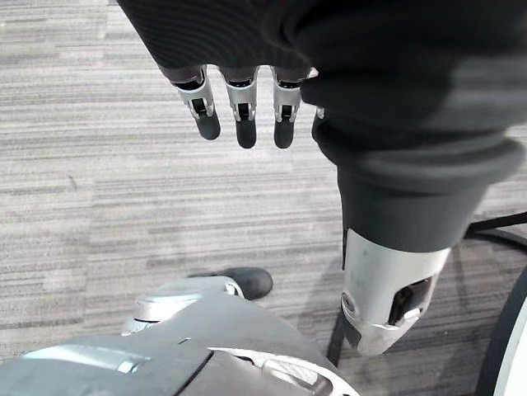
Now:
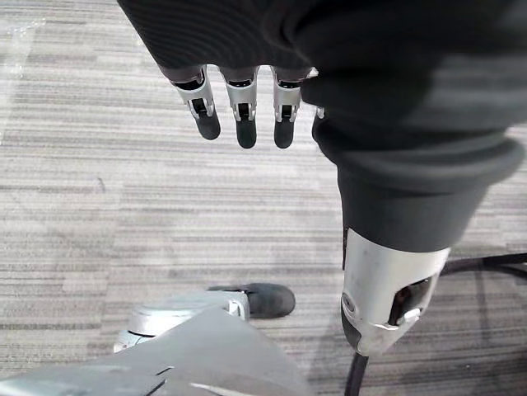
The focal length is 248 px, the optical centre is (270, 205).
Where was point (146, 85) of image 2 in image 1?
[111, 78]
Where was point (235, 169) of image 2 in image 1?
[207, 157]
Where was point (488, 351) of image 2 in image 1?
[466, 317]
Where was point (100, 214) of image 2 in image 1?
[74, 211]
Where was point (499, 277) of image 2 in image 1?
[476, 244]
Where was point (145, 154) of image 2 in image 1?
[114, 149]
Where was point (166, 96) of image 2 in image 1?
[133, 88]
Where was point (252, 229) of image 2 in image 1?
[227, 216]
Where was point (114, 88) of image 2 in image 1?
[79, 84]
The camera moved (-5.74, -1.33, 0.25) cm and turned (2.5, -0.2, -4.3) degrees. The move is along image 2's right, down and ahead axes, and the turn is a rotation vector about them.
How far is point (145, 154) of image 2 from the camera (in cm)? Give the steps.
Same point in image 1: (114, 149)
Lens distortion: small
With the camera's turn undone = (114, 149) rotated by (-2.5, 0.2, 4.3) degrees = (121, 149)
Parallax in x = 121 − 145 = -24 px
Pixels from centre = 121 − 270 = -149 px
Depth = (focal length × move right − pixels from centre × move ahead) / parallax = (248 × (-5.74) − (-149) × 0.25) / (-24) = (-1423.52 − (-37.25)) / (-24) = -1386.27 / (-24) = 57.8 cm
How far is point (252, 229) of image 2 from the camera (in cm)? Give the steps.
Same point in image 1: (227, 216)
Lens distortion: small
With the camera's turn undone = (227, 216) rotated by (-2.5, 0.2, 4.3) degrees = (227, 224)
Parallax in x = 227 − 252 = -25 px
Pixels from centre = 227 − 270 = -43 px
Depth = (focal length × move right − pixels from centre × move ahead) / parallax = (248 × (-5.74) − (-43) × 0.25) / (-25) = (-1423.52 − (-10.75)) / (-25) = -1412.77 / (-25) = 56.5 cm
